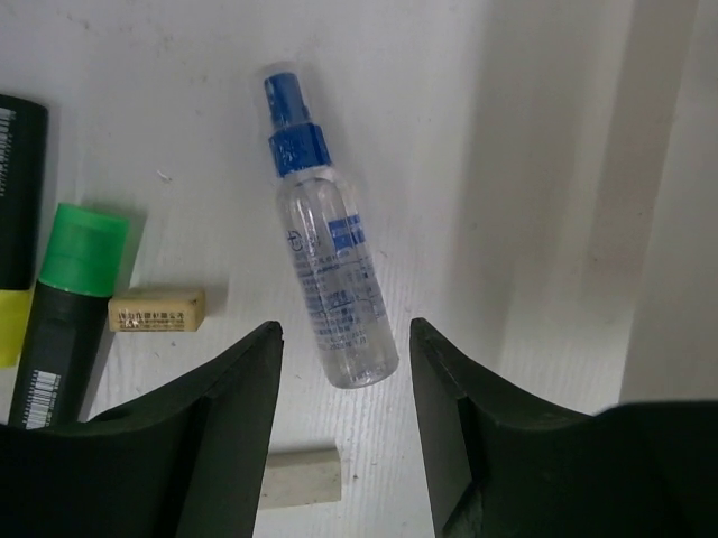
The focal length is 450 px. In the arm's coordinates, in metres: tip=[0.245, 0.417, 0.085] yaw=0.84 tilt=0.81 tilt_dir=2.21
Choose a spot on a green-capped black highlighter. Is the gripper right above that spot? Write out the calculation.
Green-capped black highlighter: at (67, 291)
Where the gripper would land: (332, 313)
Gap right in the image ≈ -0.101 m
Gap up in the image ≈ 0.011 m
Image right, in the arm's axes = (cos(yaw), sin(yaw)) = (cos(0.84), sin(0.84)) = (0.667, 0.745)
Image up, in the arm's axes = (-sin(yaw), cos(yaw)) = (-0.745, 0.667)
Move = gap right · image right + gap up · image up = -0.101 · (0.667, 0.745) + 0.011 · (-0.745, 0.667) = (-0.076, -0.068) m
New position = tip + move = (0.245, 0.417) + (-0.076, -0.068) = (0.169, 0.349) m
Distance to move = √((-0.076)² + (-0.068)²) = 0.102 m
Lined up (within 0.02 m)? 0.102 ≥ 0.02, so no
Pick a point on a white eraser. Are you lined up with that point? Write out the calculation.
White eraser: at (301, 476)
Where the gripper would land: (332, 313)
Gap right in the image ≈ -0.013 m
Gap up in the image ≈ -0.079 m
Image right, in the arm's axes = (cos(yaw), sin(yaw)) = (cos(0.84), sin(0.84)) = (0.667, 0.745)
Image up, in the arm's axes = (-sin(yaw), cos(yaw)) = (-0.745, 0.667)
Move = gap right · image right + gap up · image up = -0.013 · (0.667, 0.745) + (-0.079) · (-0.745, 0.667) = (0.050, -0.062) m
New position = tip + move = (0.245, 0.417) + (0.050, -0.062) = (0.295, 0.355) m
Distance to move = √(0.050² + (-0.062)²) = 0.080 m
Lined up (within 0.02 m)? 0.080 ≥ 0.02, so no
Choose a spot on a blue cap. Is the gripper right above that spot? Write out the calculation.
Blue cap: at (298, 147)
Where the gripper would land: (332, 313)
Gap right in the image ≈ -0.012 m
Gap up in the image ≈ 0.066 m
Image right, in the arm's axes = (cos(yaw), sin(yaw)) = (cos(0.84), sin(0.84)) = (0.667, 0.745)
Image up, in the arm's axes = (-sin(yaw), cos(yaw)) = (-0.745, 0.667)
Move = gap right · image right + gap up · image up = -0.012 · (0.667, 0.745) + 0.066 · (-0.745, 0.667) = (-0.057, 0.035) m
New position = tip + move = (0.245, 0.417) + (-0.057, 0.035) = (0.188, 0.452) m
Distance to move = √((-0.057)² + 0.035²) = 0.067 m
Lined up (within 0.02 m)? 0.067 ≥ 0.02, so no
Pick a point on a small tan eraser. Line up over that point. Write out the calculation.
Small tan eraser: at (157, 311)
Where the gripper would land: (332, 313)
Gap right in the image ≈ -0.068 m
Gap up in the image ≈ 0.004 m
Image right, in the arm's axes = (cos(yaw), sin(yaw)) = (cos(0.84), sin(0.84)) = (0.667, 0.745)
Image up, in the arm's axes = (-sin(yaw), cos(yaw)) = (-0.745, 0.667)
Move = gap right · image right + gap up · image up = -0.068 · (0.667, 0.745) + 0.004 · (-0.745, 0.667) = (-0.048, -0.048) m
New position = tip + move = (0.245, 0.417) + (-0.048, -0.048) = (0.197, 0.369) m
Distance to move = √((-0.048)² + (-0.048)²) = 0.068 m
Lined up before moving (within 0.02 m)? 0.068 ≥ 0.02, so no
